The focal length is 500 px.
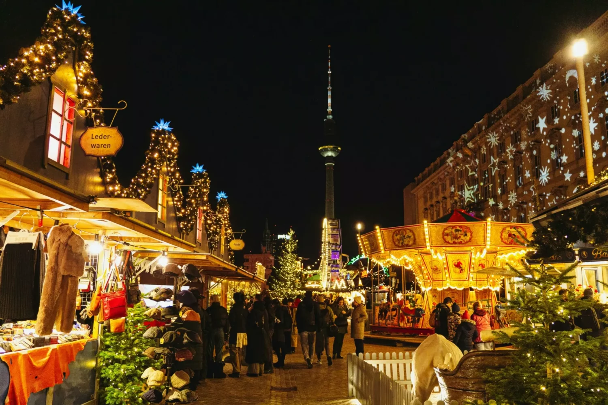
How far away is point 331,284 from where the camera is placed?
2972 inches

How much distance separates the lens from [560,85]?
31.8 metres

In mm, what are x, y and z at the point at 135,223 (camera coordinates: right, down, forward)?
(-2722, 343, 7984)

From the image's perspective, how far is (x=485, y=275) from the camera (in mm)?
20594

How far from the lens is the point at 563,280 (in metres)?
4.79

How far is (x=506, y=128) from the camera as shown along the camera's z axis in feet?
134

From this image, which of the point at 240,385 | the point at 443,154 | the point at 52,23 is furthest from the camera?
the point at 443,154

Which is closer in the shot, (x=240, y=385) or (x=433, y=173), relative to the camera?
(x=240, y=385)

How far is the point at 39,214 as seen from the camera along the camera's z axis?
22.6 feet

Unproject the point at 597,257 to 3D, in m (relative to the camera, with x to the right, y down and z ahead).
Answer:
(8.80, 1.65, 14.86)

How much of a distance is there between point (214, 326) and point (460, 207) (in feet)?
142

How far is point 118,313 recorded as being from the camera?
755cm

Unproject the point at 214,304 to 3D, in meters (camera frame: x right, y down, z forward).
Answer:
(-2.14, 2.44, 11.86)

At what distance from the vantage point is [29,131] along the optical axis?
24.3ft

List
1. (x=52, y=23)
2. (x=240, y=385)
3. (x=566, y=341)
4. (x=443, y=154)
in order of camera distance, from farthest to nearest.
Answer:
(x=443, y=154)
(x=240, y=385)
(x=52, y=23)
(x=566, y=341)

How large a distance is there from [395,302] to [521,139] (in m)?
19.5

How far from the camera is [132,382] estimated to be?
25.8 ft

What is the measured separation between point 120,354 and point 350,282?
53137 mm

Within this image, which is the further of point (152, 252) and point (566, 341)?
point (152, 252)

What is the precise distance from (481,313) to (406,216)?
2504 inches

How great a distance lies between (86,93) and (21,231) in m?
3.48

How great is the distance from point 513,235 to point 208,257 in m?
9.15
